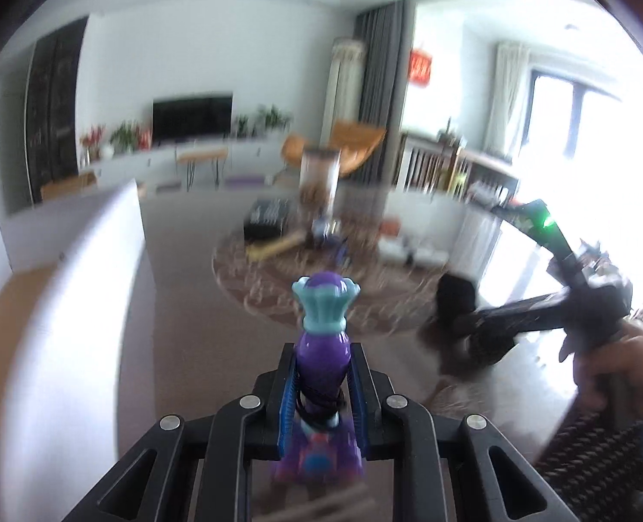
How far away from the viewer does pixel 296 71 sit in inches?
101.66

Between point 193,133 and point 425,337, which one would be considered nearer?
point 425,337

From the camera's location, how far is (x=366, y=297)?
293mm

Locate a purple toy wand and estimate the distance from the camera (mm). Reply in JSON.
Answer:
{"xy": [323, 352], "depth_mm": 93}

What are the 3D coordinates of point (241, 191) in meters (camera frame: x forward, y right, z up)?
(0.595, -0.188, 0.168)

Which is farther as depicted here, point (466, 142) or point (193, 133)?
point (466, 142)

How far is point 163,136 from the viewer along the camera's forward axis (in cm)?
232.8

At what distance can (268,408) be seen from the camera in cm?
7.1

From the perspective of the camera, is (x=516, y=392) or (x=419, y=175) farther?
(x=419, y=175)

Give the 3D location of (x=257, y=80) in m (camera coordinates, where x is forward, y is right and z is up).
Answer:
(2.479, -0.724, 2.099)

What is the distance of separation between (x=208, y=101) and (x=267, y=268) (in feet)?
9.752

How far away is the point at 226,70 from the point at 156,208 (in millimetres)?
2825

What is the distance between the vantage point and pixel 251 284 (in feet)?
0.942

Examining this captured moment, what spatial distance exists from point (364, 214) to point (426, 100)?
2.847 meters

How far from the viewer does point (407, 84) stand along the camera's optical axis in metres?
2.301

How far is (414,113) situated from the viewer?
8.241 ft

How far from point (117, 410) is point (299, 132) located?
129.78 inches

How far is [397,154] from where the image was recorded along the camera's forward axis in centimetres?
258.9
